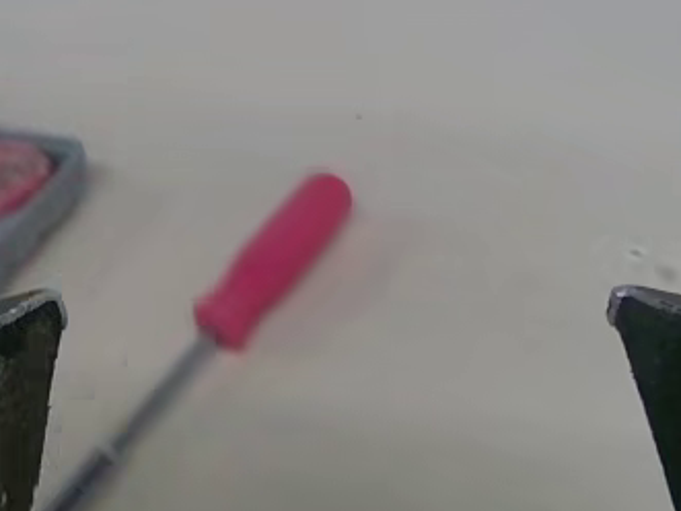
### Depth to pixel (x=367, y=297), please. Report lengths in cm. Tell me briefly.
The camera sees pixel (x=367, y=297) at a depth of 29.0 cm.

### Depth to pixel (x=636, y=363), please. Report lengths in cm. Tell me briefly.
The camera sees pixel (x=636, y=363) at a depth of 10.1 cm.

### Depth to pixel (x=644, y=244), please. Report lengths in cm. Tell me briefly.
The camera sees pixel (x=644, y=244) at a depth of 30.6 cm.

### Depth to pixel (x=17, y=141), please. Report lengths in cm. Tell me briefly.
The camera sees pixel (x=17, y=141) at a depth of 33.8 cm.

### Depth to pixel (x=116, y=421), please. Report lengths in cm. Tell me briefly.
The camera sees pixel (x=116, y=421) at a depth of 24.1 cm.

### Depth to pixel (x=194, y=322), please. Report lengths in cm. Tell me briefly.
The camera sees pixel (x=194, y=322) at a depth of 27.5 cm.

